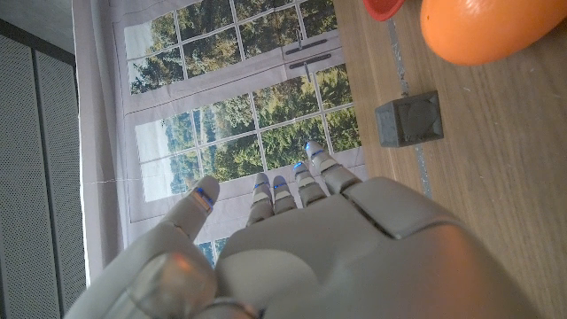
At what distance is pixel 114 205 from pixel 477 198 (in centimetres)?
86.4

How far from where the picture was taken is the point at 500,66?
0.167 meters

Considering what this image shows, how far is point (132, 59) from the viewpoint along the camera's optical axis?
0.689 m

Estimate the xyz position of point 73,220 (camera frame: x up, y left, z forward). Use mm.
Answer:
(-302, 1200, 1156)

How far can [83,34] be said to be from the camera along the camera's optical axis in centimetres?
70.2

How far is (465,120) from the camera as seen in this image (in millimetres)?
209

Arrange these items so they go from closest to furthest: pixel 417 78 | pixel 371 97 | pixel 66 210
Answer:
pixel 417 78
pixel 371 97
pixel 66 210

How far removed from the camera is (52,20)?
1.094 metres

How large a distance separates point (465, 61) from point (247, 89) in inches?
22.06

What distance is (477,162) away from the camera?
0.670 ft

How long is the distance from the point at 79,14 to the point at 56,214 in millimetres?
982

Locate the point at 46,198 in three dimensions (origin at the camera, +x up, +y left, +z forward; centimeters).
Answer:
(-16.9, 124.9, 106.6)

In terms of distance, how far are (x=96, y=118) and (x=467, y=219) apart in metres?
0.954

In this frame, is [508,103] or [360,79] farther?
[360,79]

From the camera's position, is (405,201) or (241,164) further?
(241,164)

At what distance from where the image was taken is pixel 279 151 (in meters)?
0.597

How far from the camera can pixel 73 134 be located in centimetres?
124.8

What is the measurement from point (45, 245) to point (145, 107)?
101.0 centimetres

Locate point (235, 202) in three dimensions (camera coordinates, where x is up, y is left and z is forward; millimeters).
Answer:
(-107, 132, 599)

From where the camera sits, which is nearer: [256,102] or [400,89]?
[400,89]

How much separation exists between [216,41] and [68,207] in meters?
1.277

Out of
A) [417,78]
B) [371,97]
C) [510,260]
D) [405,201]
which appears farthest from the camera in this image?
[371,97]

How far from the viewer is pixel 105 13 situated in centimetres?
71.9
